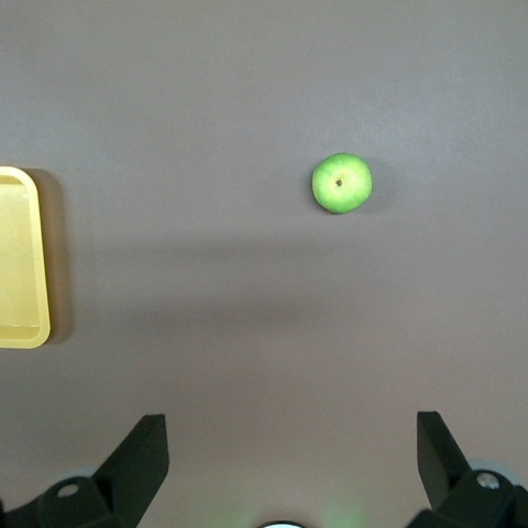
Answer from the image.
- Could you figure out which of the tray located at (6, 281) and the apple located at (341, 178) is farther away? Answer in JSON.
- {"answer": "tray"}
